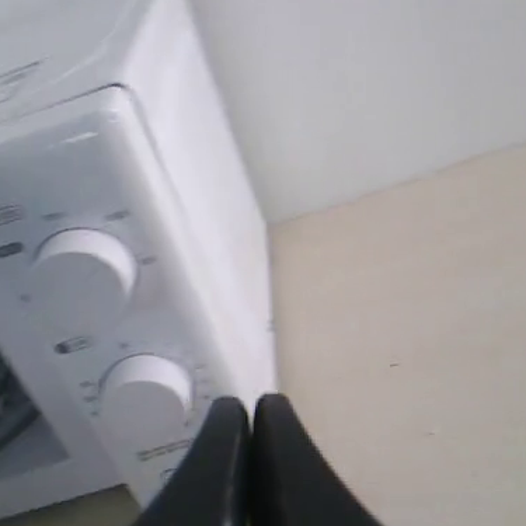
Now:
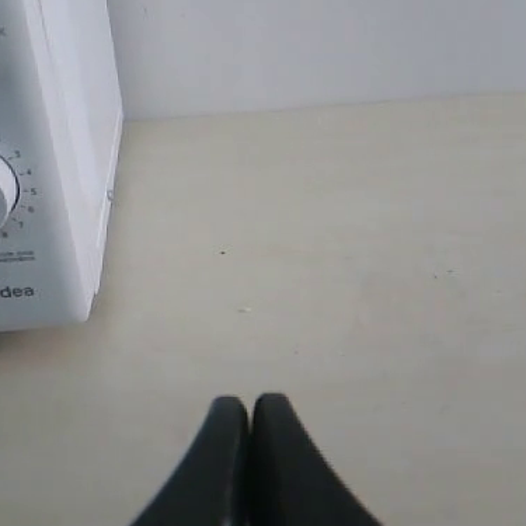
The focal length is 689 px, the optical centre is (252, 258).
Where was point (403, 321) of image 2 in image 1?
out of view
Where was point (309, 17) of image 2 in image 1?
[423, 90]
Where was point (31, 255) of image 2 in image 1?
hidden
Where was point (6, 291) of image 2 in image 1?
hidden
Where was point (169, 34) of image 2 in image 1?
[288, 142]
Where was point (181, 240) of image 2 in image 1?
[347, 360]
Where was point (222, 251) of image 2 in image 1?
[391, 366]
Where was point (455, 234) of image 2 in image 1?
out of view
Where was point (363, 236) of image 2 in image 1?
out of view
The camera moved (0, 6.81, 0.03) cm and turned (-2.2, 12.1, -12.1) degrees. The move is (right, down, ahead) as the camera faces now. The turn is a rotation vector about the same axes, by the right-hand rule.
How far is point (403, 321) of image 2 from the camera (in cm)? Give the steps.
In image 1: out of view, so can't triangulate
Depth by eye ≈ 41.4 cm
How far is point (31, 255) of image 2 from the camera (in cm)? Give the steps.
In image 1: hidden, so can't triangulate
Depth by eye ≈ 35.7 cm
